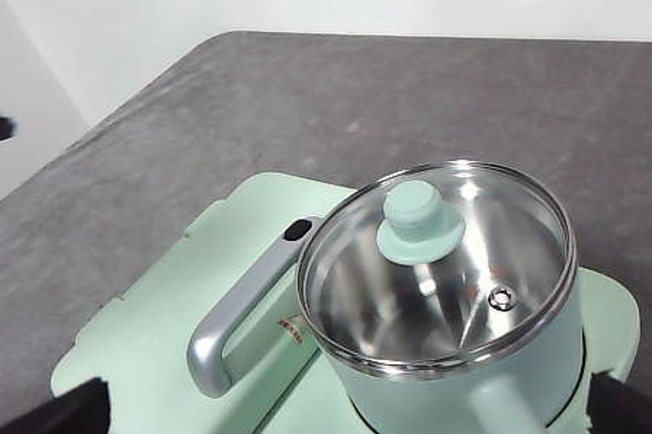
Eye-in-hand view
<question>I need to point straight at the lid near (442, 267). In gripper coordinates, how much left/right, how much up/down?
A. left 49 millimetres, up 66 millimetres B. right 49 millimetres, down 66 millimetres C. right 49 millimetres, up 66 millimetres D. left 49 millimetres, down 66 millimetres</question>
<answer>B.</answer>
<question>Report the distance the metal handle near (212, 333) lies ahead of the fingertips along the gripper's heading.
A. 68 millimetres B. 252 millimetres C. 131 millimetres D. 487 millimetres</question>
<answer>B.</answer>
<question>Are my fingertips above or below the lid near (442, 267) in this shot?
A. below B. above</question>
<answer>A.</answer>
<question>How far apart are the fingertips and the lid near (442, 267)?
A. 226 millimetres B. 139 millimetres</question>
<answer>A.</answer>
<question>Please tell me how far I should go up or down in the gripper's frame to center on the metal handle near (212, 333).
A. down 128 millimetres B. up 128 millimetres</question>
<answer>A.</answer>
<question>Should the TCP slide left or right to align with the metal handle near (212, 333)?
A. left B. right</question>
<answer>A.</answer>
